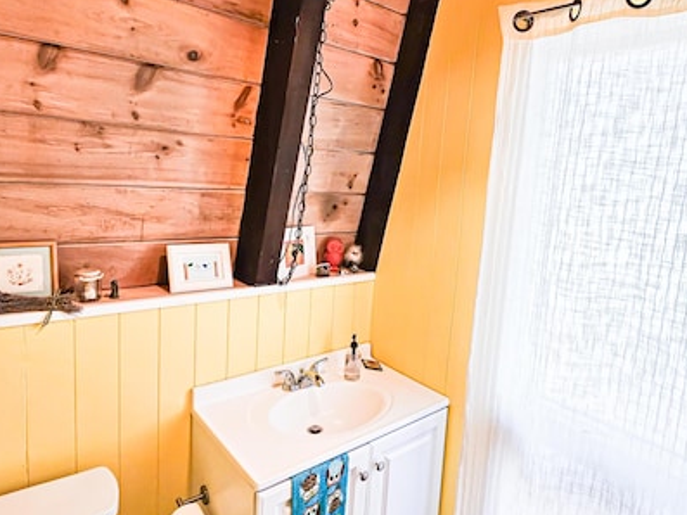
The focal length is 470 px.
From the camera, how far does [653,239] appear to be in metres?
1.12

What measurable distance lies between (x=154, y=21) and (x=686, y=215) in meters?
1.44

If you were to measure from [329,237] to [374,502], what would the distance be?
1.03m

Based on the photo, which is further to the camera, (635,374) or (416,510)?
(416,510)

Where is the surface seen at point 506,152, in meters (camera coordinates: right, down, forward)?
(0.51, -0.33, 1.39)

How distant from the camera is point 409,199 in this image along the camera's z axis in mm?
1890

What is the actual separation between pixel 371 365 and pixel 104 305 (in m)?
1.07

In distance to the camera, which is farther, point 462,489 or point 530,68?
point 462,489

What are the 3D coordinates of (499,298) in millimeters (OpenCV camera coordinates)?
(504, 126, 1467)

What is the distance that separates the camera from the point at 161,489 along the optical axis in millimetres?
1733

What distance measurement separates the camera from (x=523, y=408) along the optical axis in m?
1.45

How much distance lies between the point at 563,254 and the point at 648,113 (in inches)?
17.0

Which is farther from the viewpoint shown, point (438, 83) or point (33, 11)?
point (438, 83)

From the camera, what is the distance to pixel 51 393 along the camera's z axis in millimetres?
1471

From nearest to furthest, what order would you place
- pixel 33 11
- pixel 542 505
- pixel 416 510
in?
1. pixel 33 11
2. pixel 542 505
3. pixel 416 510

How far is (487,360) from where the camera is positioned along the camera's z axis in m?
1.52

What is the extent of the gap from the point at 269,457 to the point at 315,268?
2.59 feet

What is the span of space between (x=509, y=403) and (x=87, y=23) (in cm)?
161

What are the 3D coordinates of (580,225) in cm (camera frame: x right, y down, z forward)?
(67, -9, 126)

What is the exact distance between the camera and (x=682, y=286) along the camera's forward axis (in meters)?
1.08

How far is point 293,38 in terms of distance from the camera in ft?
4.39

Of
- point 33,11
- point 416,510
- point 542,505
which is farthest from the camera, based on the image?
point 416,510

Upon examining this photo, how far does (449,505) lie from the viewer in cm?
186
